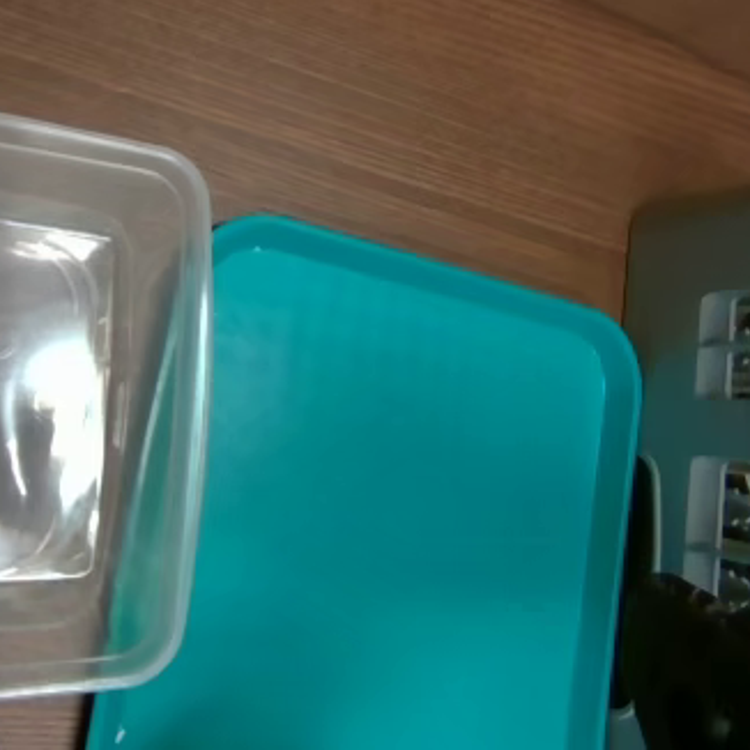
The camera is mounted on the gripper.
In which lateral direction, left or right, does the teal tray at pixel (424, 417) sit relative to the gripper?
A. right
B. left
A.
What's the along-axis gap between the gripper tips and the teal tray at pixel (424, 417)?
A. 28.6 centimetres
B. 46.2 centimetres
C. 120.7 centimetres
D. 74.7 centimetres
A.
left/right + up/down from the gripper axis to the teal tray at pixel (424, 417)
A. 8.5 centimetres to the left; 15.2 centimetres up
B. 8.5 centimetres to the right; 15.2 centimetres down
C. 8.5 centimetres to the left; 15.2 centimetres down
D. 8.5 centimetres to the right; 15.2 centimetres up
B.
